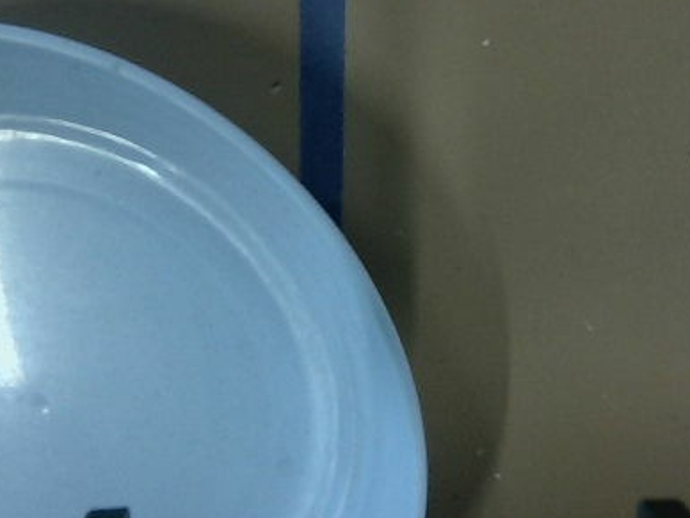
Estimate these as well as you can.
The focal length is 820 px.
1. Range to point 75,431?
21.6 centimetres.
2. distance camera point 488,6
16.8 centimetres.
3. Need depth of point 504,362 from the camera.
19.6 centimetres.
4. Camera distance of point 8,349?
20.9 centimetres.
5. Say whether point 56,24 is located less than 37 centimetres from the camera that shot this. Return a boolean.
True
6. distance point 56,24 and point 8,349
8.4 centimetres.
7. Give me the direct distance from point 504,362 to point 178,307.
7.9 centimetres.
